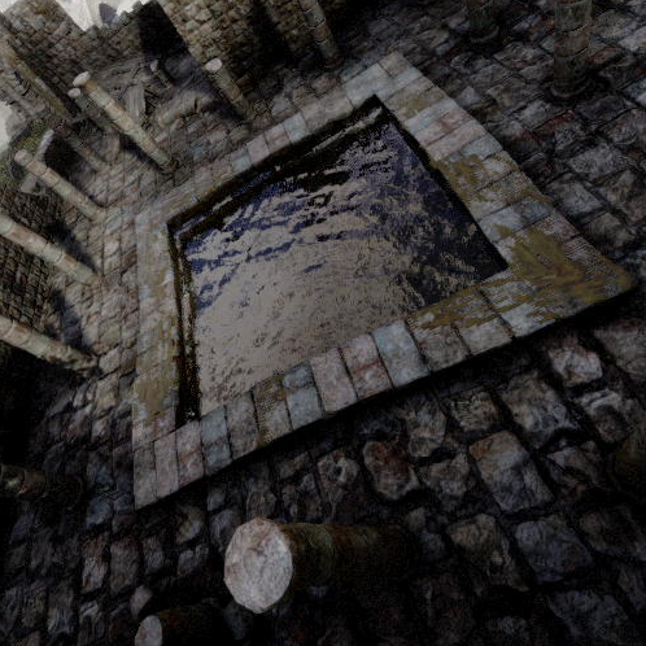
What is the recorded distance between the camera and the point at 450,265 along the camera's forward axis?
28.2ft

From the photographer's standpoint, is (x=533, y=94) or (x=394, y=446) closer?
(x=394, y=446)

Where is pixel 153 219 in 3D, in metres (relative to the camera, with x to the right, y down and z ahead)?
(-5.63, -3.44, 13.31)

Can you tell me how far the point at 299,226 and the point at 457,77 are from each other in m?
5.69

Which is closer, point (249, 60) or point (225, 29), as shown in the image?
point (225, 29)

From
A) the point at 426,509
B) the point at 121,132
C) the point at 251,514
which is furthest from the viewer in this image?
the point at 121,132

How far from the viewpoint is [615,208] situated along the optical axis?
7.47m

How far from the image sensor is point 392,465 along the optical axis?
7.03 m

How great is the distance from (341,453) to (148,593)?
173 inches

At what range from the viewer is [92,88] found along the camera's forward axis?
1188 centimetres

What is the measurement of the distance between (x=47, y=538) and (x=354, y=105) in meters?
13.5

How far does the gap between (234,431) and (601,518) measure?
5.96 meters

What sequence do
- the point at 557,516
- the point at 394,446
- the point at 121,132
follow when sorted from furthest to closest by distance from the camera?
the point at 121,132
the point at 394,446
the point at 557,516

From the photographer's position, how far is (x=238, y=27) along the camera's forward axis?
561 inches

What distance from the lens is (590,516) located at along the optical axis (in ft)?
19.1

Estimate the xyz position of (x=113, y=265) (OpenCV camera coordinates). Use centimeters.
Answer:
(-714, -198, 1370)

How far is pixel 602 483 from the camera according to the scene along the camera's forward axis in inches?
233

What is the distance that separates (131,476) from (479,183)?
984 centimetres

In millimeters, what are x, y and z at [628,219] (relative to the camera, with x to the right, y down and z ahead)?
(5247, -1799, 7293)

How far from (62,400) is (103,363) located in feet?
5.00

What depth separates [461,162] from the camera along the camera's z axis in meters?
8.89

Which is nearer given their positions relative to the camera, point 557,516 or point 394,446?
point 557,516

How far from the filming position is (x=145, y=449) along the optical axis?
9126mm
